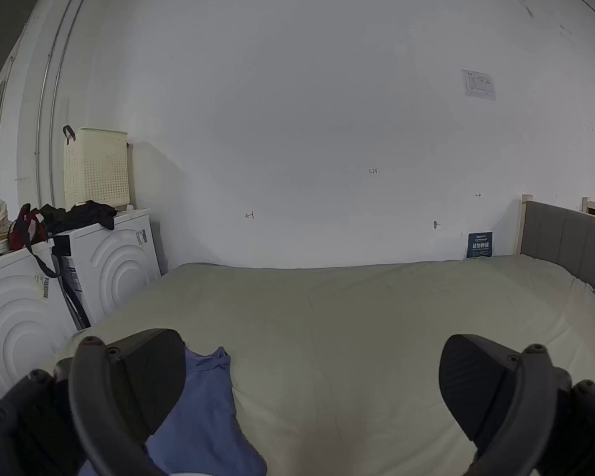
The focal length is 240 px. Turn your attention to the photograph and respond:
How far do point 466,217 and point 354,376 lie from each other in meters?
1.057

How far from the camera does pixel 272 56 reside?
3.252 ft

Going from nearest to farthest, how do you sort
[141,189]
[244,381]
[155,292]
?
[244,381] < [155,292] < [141,189]

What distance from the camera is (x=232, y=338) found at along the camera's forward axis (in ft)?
2.114

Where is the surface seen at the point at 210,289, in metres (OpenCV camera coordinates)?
(-0.373, 0.221, 0.959)

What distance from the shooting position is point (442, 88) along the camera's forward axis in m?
0.901

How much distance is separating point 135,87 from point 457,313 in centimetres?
208.9

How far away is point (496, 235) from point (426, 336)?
966 mm

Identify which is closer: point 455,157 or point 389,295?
point 389,295

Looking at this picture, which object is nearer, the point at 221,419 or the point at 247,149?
the point at 221,419

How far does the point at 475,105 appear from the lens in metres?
0.887

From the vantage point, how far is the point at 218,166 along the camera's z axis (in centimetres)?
118.5

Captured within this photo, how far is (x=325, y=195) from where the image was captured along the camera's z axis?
114.0 cm

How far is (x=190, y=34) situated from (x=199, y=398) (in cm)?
174.9

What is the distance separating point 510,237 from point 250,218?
152.6 centimetres

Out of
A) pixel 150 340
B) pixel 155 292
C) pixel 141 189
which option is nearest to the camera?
pixel 150 340

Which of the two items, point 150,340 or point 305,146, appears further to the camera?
point 305,146

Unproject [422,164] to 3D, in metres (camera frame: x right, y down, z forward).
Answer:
(0.619, -0.364, 1.027)

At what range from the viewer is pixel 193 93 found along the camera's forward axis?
1.097 m

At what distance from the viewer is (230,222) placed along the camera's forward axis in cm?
125.0

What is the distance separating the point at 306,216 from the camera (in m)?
1.180

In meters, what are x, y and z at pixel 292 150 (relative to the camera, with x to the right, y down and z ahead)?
(-0.029, -0.430, 1.108)

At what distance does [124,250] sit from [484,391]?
130.8 centimetres
